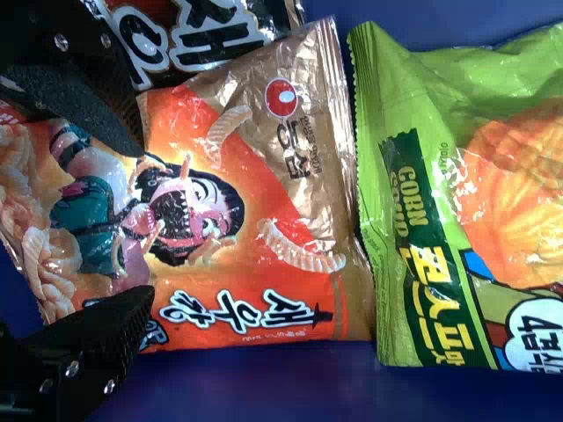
Along the camera's viewing axis, pixel (28, 327) is 24 centimetres out.
